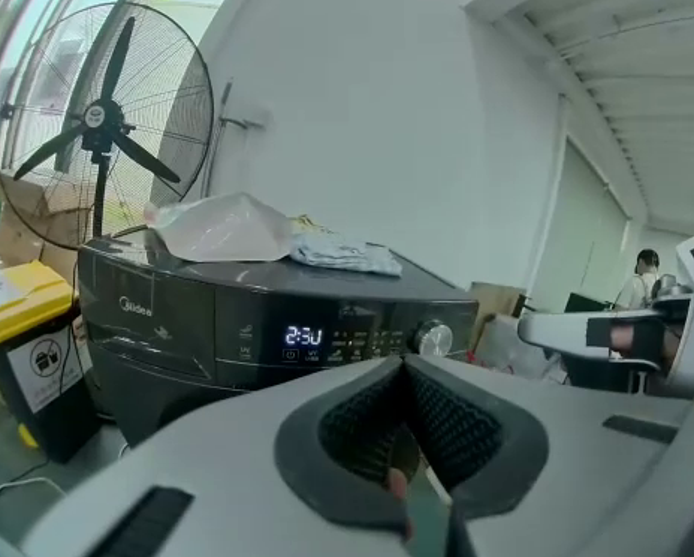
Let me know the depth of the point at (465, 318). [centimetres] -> I'd say 33.4 cm.
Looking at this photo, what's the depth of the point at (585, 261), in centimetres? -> The point at (585, 261) sits about 194.7 cm away.
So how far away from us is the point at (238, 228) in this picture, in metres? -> Roughly 0.286 m from the viewpoint.
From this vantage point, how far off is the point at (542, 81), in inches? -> I'd say 34.8 in.
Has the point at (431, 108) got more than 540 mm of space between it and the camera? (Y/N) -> Y
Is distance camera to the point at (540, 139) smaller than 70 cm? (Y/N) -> N
